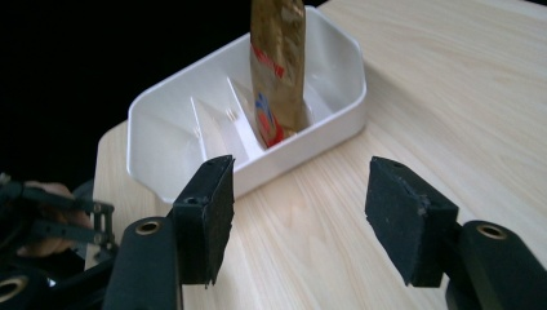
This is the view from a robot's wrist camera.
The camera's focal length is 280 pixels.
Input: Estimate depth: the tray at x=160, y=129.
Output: Roughly 13.7 inches.
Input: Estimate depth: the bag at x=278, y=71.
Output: Roughly 9.8 inches.
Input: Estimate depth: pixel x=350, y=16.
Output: Roughly 17.4 inches.
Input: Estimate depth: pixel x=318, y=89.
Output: Roughly 14.3 inches.
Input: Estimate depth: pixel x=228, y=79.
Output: Roughly 13.2 inches.
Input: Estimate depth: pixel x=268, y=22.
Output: Roughly 9.3 inches.
